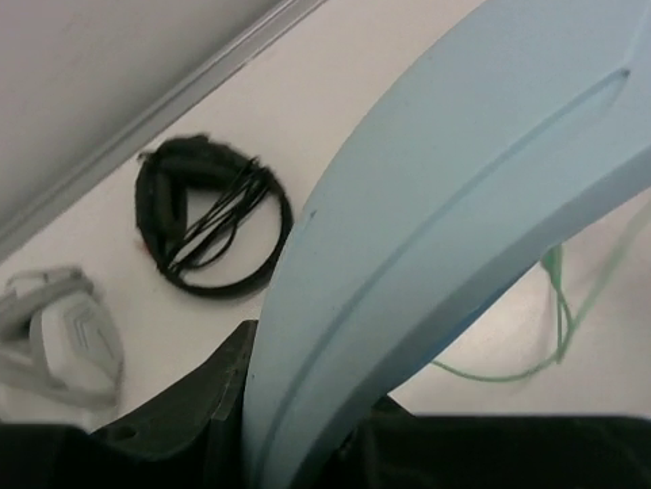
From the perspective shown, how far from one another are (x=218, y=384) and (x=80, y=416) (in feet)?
1.679

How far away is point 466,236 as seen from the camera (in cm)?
6.4

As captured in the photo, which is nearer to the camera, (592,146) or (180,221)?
(592,146)

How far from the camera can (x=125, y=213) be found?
0.644 metres

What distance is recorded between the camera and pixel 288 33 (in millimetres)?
661

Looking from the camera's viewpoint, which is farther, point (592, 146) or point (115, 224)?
point (115, 224)

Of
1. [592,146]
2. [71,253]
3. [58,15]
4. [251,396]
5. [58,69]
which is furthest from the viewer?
[71,253]

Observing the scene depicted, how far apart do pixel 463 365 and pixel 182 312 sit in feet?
1.019

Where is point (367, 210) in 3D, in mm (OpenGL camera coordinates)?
(6, 5, -78)

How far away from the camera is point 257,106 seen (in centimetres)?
64.3

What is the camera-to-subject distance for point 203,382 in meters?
0.097

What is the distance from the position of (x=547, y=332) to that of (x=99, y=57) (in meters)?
0.576

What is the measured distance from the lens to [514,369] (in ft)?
1.655

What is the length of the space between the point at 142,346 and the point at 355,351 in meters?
0.574

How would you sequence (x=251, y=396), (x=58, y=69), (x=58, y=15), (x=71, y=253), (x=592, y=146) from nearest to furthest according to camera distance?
(x=592, y=146) → (x=251, y=396) → (x=58, y=15) → (x=58, y=69) → (x=71, y=253)

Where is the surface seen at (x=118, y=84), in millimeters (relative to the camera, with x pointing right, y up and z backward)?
(-260, 200, -661)

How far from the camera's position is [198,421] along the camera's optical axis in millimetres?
77

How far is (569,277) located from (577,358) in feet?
0.255

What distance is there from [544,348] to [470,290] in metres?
0.490

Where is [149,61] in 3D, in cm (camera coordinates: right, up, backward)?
(-22.0, 22.8, -66.3)

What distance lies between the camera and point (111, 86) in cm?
65.8

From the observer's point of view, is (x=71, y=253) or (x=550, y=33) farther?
(x=71, y=253)

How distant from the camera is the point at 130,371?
1.926 feet
